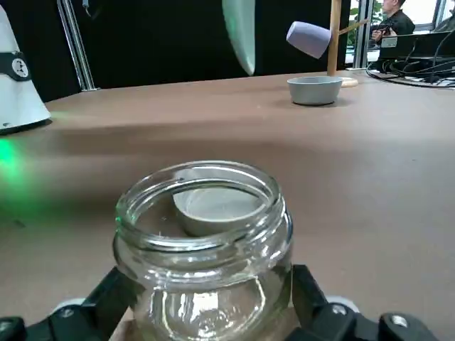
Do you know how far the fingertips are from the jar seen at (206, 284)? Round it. Approximately 0.05 metres
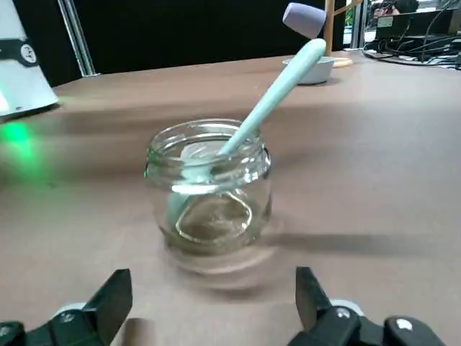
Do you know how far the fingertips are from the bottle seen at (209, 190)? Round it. Approximately 0.05 metres
